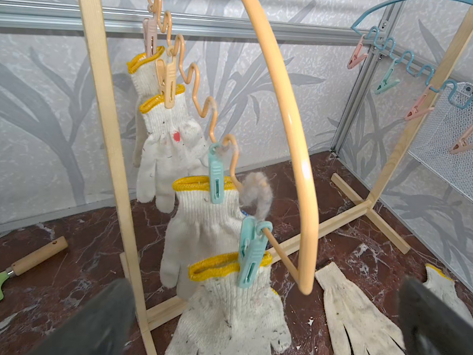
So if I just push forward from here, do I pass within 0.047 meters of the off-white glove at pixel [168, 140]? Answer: no
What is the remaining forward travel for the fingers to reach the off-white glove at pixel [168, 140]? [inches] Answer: 7.4 inches
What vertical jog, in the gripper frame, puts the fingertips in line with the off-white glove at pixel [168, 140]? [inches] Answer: down 1.4 inches
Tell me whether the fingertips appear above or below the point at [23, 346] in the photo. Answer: above
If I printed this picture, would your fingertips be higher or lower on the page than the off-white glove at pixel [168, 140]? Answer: lower
